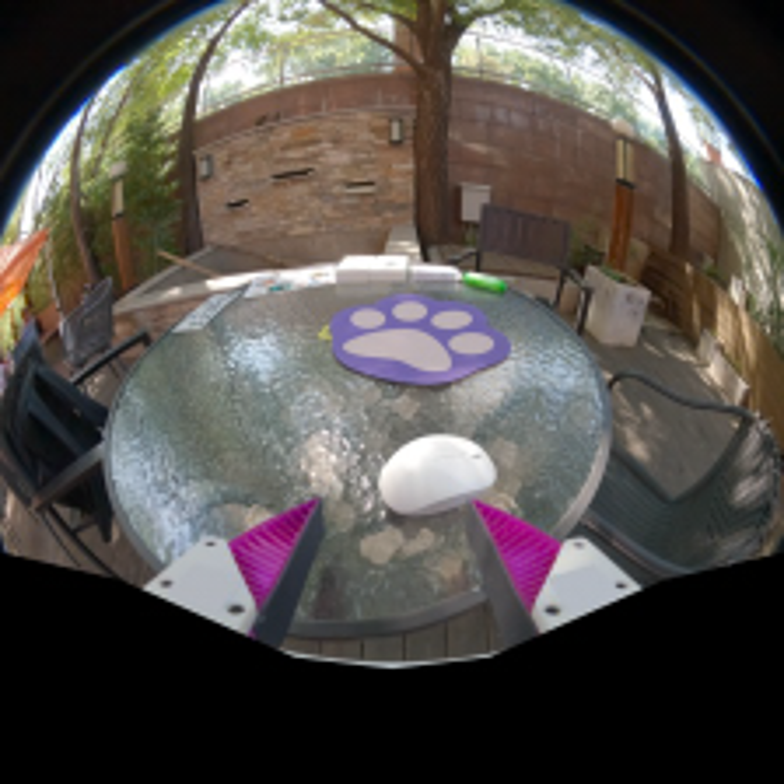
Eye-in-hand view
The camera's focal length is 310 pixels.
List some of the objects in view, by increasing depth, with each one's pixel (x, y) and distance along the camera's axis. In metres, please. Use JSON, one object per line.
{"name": "white computer mouse", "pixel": [435, 474], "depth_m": 0.219}
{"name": "purple paw mat", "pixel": [400, 337], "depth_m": 0.435}
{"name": "green marker", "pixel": [491, 285], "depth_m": 0.587}
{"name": "white box", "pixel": [351, 267], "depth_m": 0.619}
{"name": "black patio chair", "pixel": [540, 239], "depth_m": 1.263}
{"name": "white box", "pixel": [617, 309], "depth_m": 1.720}
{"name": "white box", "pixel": [474, 197], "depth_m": 2.704}

